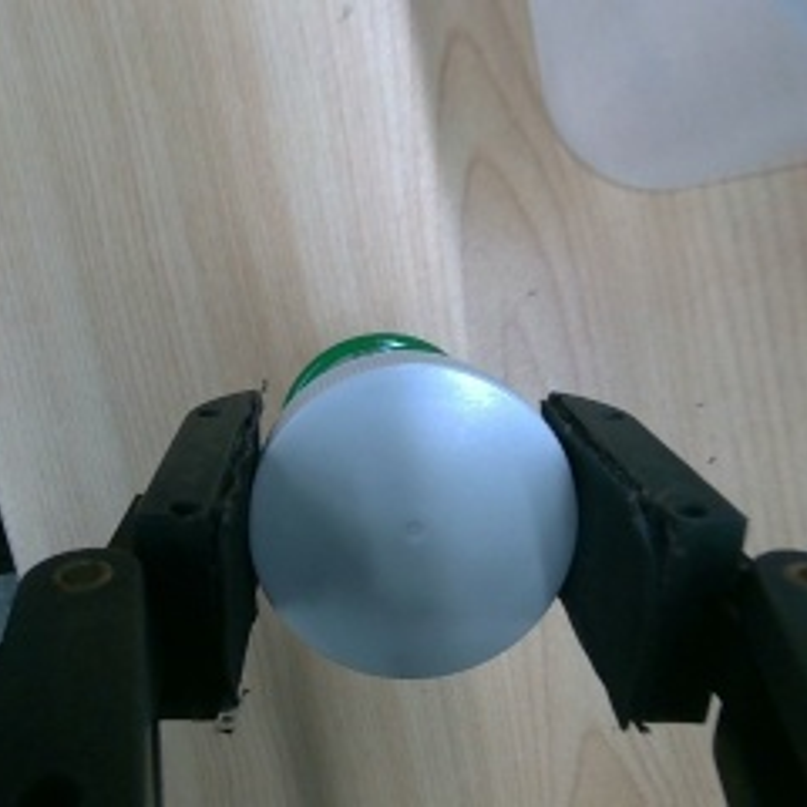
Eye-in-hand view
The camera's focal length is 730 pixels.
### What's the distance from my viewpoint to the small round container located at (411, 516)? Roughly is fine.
86 millimeters

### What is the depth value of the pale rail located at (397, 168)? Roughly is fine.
not in this picture

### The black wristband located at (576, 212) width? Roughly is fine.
no black wristband visible

